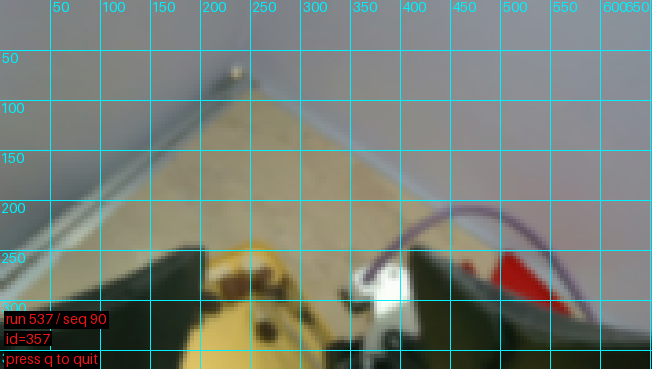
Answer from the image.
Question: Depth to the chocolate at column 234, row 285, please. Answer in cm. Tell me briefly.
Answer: 47.6 cm.

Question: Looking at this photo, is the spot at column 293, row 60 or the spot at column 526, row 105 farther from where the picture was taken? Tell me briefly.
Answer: The spot at column 293, row 60 sits farther back.

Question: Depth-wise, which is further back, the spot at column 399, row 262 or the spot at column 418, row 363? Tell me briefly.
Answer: That's the spot at column 399, row 262.

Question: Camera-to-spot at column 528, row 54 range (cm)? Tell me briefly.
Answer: It's 59.3 cm away.

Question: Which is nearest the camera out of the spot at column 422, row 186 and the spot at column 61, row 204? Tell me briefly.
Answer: The spot at column 61, row 204, I think.

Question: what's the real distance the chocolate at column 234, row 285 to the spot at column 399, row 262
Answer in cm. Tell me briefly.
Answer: roughly 31.5 cm

